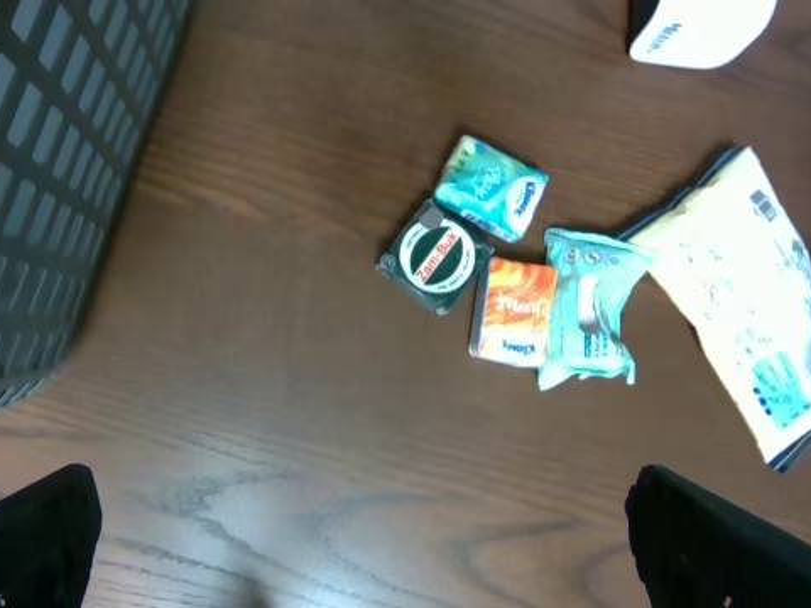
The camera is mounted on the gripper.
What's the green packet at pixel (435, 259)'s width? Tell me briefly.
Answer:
Approximately 62 mm.
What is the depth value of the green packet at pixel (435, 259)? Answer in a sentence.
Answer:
I'd say 403 mm.
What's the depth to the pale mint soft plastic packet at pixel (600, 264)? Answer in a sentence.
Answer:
It's roughly 401 mm from the lens.
